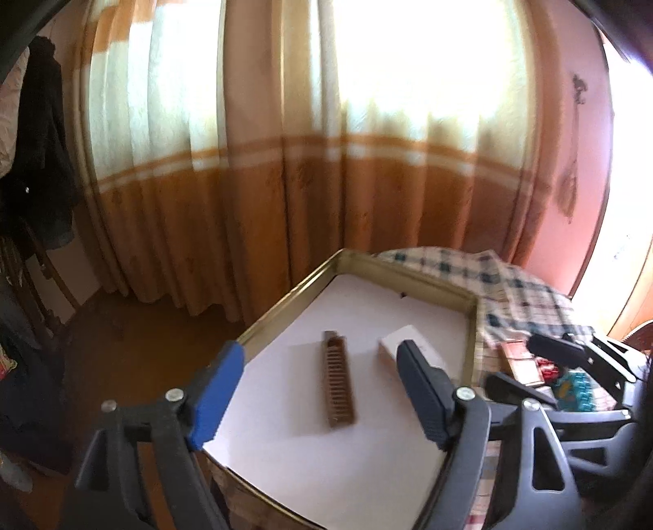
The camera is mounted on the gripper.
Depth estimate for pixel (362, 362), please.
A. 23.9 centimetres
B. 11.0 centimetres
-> A
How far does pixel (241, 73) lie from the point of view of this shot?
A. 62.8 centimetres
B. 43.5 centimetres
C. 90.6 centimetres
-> B
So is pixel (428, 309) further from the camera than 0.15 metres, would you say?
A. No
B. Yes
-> B
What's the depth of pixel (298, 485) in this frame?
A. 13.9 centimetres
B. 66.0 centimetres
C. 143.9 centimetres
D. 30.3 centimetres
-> A
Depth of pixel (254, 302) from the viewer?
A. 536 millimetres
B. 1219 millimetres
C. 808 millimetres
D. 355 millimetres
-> C
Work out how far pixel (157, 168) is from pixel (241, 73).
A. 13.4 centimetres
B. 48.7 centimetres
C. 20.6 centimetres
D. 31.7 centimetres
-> B
